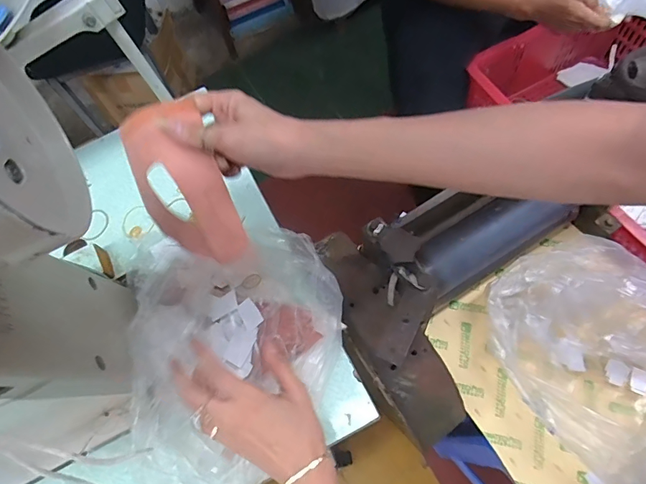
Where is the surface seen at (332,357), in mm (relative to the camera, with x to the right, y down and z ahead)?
(9, 115, 423)

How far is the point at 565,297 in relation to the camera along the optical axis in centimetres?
63.5

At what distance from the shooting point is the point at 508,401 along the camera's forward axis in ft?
2.182

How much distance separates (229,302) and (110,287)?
123mm

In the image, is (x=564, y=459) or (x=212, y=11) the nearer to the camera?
(x=564, y=459)

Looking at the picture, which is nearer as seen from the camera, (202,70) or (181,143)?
(181,143)

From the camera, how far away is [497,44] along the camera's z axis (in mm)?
880

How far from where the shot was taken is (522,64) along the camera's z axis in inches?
41.63

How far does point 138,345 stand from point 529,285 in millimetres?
548

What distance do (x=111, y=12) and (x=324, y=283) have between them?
0.362 meters

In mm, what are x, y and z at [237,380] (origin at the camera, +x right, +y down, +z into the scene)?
(-73, 118, 357)

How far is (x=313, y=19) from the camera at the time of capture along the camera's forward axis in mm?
1691

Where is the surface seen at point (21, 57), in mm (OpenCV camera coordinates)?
(-305, -186, 422)

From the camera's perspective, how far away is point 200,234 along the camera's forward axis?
37.5 centimetres

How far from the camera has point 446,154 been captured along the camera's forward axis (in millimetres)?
320

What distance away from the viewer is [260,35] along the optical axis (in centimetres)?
168.1

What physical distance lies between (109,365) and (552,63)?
113.8 cm

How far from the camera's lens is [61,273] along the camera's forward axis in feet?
1.185

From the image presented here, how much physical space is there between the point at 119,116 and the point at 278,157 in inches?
52.64

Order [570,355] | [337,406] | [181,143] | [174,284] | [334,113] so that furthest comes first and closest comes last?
[334,113] → [570,355] → [174,284] → [337,406] → [181,143]

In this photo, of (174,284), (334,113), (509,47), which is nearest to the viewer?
(174,284)

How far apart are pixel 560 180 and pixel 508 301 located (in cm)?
40.1

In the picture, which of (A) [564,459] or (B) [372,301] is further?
(A) [564,459]
